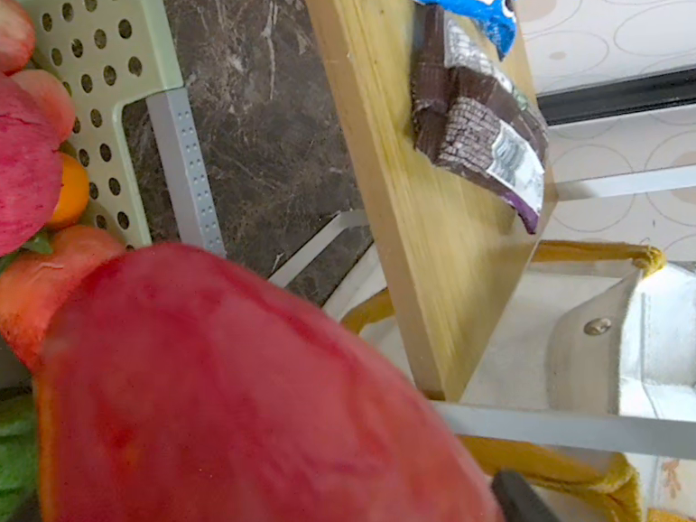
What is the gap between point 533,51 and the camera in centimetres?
70.6

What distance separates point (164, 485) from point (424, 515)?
30 millimetres

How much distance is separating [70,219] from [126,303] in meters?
0.196

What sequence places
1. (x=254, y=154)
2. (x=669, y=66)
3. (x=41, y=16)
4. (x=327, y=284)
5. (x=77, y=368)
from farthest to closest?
(x=669, y=66) > (x=327, y=284) > (x=254, y=154) > (x=41, y=16) > (x=77, y=368)

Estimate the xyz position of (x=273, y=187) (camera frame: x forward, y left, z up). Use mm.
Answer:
(413, 53, 49)

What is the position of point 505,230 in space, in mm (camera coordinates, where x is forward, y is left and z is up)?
(308, -75, 16)

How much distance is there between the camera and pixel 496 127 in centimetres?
24.4

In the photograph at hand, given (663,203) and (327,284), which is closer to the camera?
(327,284)

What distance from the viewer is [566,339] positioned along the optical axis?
0.966ft

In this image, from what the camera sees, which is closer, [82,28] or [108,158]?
[82,28]

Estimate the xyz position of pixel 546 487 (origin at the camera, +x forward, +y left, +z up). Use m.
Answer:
(0.248, -0.070, -0.075)

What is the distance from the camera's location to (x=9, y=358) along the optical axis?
0.793ft

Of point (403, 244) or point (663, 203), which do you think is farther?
point (663, 203)

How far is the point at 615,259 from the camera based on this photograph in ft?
1.136

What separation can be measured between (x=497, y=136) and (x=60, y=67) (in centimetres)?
19.1

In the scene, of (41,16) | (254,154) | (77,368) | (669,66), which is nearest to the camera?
(77,368)

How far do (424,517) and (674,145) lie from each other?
784 mm

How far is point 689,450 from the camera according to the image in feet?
0.652

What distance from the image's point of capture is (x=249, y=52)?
0.394 metres

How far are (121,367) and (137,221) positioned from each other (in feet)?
0.643

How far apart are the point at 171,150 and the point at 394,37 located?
97 mm

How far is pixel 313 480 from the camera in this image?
0.073 metres

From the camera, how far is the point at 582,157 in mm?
801
